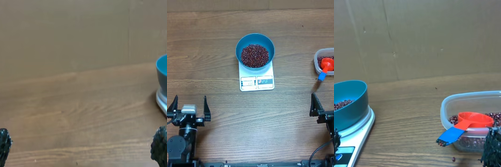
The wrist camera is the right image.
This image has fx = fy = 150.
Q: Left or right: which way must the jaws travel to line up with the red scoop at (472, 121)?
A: Right
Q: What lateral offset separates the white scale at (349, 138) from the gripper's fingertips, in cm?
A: 14.5 centimeters left
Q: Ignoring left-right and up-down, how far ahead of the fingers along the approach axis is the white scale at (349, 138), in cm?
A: 18.2 centimeters
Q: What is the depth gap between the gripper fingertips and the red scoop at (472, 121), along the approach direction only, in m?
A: 0.141 meters
